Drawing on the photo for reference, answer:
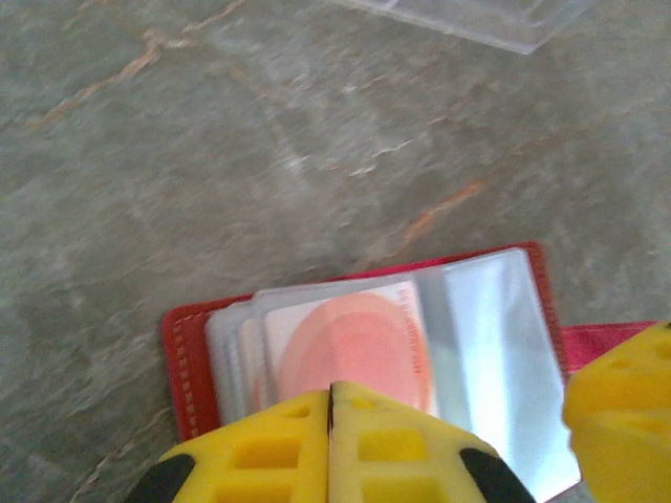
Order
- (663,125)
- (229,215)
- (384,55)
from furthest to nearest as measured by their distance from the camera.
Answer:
1. (663,125)
2. (384,55)
3. (229,215)

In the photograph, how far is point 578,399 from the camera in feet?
0.34

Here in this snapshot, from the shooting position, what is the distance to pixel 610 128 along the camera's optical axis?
0.828ft

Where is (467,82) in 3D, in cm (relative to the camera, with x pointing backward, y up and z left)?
(-18.7, 7.8, -6.2)

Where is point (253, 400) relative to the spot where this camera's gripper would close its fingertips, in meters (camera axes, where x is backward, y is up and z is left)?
(-0.012, -0.003, 0.021)

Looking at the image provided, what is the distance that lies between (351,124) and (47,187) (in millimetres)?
97

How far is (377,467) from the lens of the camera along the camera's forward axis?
0.06 meters

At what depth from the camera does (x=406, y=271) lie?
0.490 ft

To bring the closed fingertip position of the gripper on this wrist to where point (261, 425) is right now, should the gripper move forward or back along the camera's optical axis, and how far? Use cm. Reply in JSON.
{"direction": "back", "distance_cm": 2.2}

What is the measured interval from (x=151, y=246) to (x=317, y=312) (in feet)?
0.16

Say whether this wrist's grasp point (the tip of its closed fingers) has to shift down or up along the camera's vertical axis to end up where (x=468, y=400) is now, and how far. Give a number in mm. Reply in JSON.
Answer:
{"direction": "down", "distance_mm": 19}

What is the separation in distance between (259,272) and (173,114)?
0.170ft

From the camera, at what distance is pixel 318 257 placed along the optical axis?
0.444 ft

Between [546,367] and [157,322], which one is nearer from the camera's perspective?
[157,322]

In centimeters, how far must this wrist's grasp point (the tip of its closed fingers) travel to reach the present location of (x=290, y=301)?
3.2

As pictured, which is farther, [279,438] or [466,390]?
[466,390]

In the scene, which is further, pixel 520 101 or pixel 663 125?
pixel 663 125

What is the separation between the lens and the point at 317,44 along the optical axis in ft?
0.48

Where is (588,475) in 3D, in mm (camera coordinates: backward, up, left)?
(-90, -49, -57)

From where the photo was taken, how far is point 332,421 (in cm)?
7.2

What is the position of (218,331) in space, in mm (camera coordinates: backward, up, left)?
(-108, -21, 29)

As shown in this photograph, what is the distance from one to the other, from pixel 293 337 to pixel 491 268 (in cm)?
9.4

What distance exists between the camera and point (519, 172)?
198 mm

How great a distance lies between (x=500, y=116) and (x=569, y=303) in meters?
0.10

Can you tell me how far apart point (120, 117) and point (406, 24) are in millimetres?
124

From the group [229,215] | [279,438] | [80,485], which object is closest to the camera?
[279,438]

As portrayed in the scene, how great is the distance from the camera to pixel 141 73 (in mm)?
115
